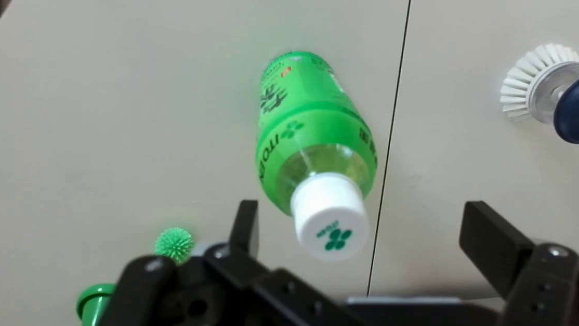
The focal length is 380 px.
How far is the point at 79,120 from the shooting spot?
0.344 metres

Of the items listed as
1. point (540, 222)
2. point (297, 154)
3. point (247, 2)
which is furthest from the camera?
point (540, 222)

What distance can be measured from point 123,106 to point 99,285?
217 millimetres

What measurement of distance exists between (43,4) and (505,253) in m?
0.353

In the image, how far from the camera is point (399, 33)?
0.320m

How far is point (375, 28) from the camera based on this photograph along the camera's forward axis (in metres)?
0.318

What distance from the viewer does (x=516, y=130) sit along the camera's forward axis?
1.193ft

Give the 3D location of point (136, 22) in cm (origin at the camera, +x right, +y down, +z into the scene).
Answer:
(-12.2, -11.3, 30.9)

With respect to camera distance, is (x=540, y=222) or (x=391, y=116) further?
(x=540, y=222)

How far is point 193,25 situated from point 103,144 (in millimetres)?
140

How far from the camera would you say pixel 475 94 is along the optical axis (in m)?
0.346

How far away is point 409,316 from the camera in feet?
0.300

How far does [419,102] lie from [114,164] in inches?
11.43

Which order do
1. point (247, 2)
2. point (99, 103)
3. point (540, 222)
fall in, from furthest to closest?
point (540, 222), point (99, 103), point (247, 2)

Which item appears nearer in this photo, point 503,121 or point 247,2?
point 247,2

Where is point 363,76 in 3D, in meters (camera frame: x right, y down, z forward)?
(0.065, -0.076, 0.334)

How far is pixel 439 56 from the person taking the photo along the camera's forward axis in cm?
33.0

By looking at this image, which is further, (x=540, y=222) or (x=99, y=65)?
(x=540, y=222)

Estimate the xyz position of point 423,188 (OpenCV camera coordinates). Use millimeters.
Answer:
(137, 27, 388)

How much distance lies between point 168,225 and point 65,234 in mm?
108

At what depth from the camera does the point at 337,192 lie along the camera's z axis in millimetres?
152

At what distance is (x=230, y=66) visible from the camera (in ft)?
1.072

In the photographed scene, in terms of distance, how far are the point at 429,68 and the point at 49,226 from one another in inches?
15.83
